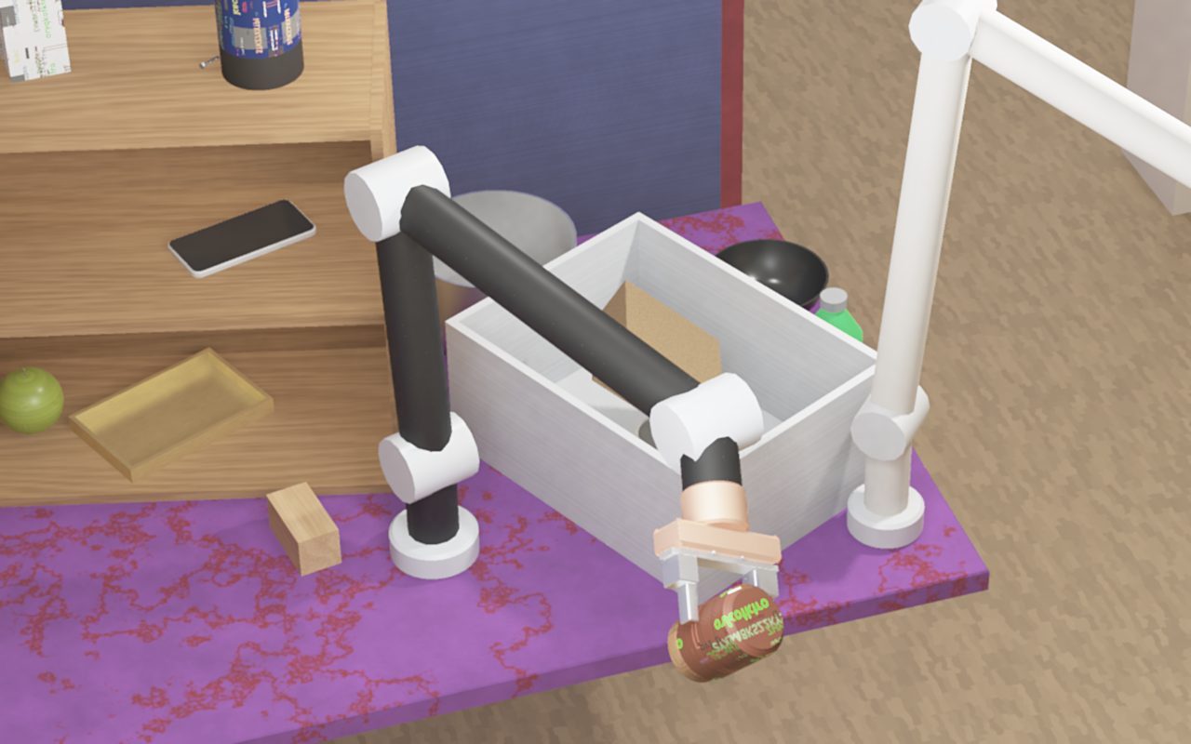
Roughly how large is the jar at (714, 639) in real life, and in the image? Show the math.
Actual size ≈ 11.4 cm
Edges: (672, 660), (778, 608)
Apparent size = sqrt((778 - 672)^2 + (660 - 608)^2) = 118 px
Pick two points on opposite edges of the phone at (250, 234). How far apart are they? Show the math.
Actual size ≈ 15.5 cm
Edges: (178, 261), (304, 215)
Apparent size = sqrt((304 - 178)^2 + (261 - 215)^2) = 134 px
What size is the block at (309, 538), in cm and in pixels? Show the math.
Actual size ≈ 10.3 cm
Edges: (279, 491), (328, 566)
Apparent size = sqrt((328 - 279)^2 + (566 - 491)^2) = 90 px
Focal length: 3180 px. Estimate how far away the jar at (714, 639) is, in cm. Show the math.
Distance from the camera = focal length * actual size / apparent size = 3180 * 11.4 / 118 = 307.2 cm
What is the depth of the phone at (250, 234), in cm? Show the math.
Distance from the camera = focal length * actual size / apparent size = 3180 * 15.5 / 134 = 367.8 cm
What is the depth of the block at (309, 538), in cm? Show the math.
Distance from the camera = focal length * actual size / apparent size = 3180 * 10.3 / 90 = 363.9 cm
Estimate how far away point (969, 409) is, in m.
4.968
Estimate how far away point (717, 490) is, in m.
2.995
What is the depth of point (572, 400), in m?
3.433
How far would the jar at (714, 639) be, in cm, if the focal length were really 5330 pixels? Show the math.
Distance from the camera = focal length * actual size / apparent size = 5330 * 11.4 / 118 = 514.9 cm
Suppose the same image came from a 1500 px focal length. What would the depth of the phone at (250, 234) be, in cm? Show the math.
Distance from the camera = focal length * actual size / apparent size = 1500 * 15.5 / 134 = 173.5 cm
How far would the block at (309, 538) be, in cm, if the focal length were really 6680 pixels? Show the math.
Distance from the camera = focal length * actual size / apparent size = 6680 * 10.3 / 90 = 764.5 cm
